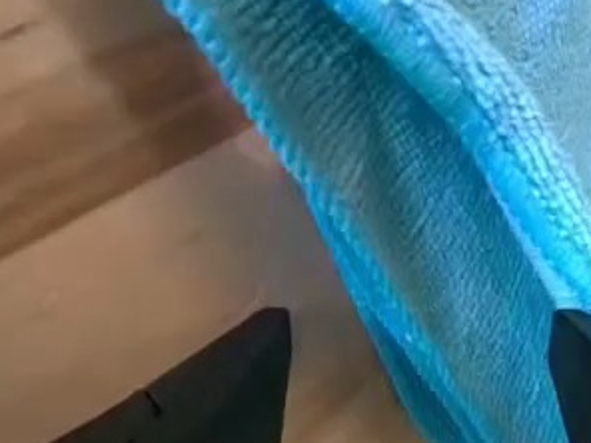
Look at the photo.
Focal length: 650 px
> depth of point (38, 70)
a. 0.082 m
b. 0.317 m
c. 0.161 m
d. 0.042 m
a
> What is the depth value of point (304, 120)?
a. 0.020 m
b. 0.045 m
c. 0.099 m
c
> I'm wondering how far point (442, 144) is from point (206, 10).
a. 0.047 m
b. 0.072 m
a
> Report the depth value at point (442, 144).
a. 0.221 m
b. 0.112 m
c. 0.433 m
b
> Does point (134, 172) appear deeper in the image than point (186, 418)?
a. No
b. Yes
b
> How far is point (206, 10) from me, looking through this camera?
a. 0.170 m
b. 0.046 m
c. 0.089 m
c
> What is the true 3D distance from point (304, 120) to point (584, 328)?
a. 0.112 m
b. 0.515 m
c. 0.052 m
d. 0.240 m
c
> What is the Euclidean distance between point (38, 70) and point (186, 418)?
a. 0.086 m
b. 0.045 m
b
